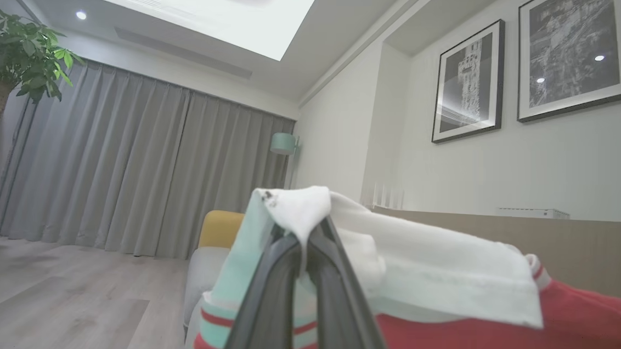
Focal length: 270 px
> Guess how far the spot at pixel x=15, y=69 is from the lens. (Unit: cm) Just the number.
203.9
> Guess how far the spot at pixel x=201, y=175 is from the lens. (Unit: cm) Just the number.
325.6
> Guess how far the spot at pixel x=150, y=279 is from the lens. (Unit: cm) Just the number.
215.4
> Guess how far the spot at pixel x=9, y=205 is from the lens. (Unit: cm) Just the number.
247.2
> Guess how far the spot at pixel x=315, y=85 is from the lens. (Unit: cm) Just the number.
319.2
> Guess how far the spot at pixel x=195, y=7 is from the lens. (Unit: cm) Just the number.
243.3
